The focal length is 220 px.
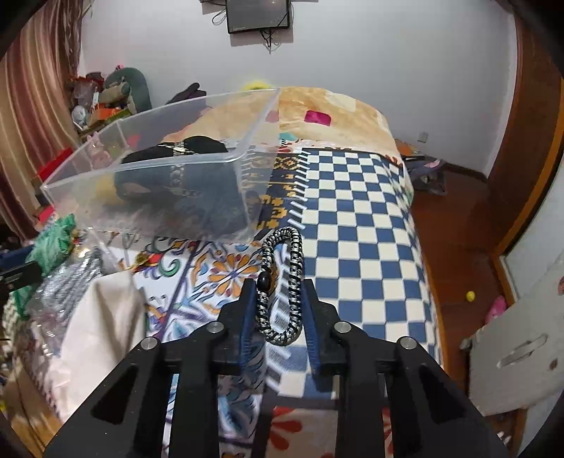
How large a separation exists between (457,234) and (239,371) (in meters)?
1.381

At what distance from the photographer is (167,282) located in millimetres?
137

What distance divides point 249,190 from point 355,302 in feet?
0.306

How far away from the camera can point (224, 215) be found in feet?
0.433

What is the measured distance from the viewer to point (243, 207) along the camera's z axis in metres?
0.126

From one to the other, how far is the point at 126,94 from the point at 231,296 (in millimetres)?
1872

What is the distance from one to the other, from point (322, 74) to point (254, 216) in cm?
148.0

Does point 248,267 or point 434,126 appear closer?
point 248,267

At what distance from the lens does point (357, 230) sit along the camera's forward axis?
0.156 meters

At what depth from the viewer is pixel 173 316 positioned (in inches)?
4.74

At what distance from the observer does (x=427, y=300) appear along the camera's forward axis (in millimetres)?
116

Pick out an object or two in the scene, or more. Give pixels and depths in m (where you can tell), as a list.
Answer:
- bed [352, 211]: 0.169 m
- black-and-white braided ring [282, 282]
- black pouch [183, 148]: 0.149 m

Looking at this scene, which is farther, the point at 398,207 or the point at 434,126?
the point at 434,126

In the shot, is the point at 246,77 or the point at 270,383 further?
the point at 246,77

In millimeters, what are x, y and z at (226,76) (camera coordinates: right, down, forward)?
(-343, -1107, 1213)

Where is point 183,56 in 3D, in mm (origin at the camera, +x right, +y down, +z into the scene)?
(-665, -1284, 1079)

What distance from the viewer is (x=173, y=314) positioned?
0.121m

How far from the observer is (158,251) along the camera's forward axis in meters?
0.156
